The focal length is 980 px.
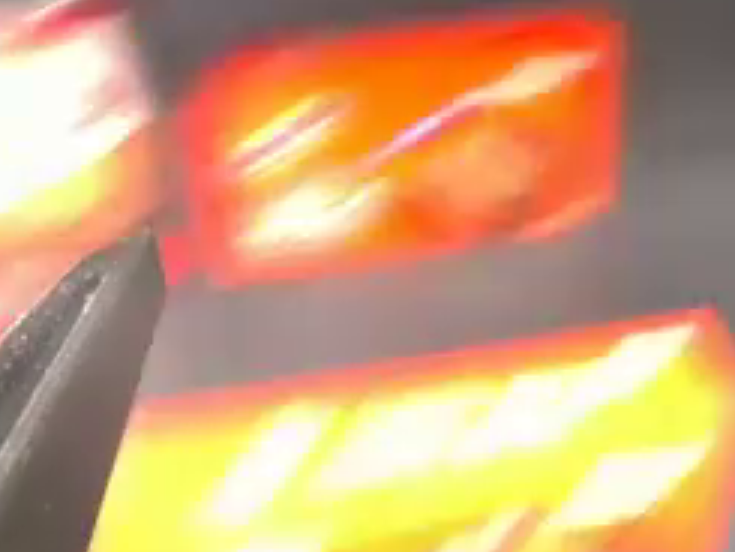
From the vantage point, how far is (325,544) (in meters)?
0.265

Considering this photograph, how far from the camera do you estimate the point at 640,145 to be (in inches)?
20.05

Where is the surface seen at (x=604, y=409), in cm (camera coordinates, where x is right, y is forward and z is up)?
(7.1, 28.7, -4.0)

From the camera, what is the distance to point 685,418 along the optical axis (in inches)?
10.92

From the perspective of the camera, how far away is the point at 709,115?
503 mm

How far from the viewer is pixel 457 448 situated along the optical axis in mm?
281

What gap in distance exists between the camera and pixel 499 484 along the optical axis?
268mm

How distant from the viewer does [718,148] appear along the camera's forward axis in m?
0.510

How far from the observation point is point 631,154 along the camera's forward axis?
1.675 feet

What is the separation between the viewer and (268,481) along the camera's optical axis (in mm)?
279
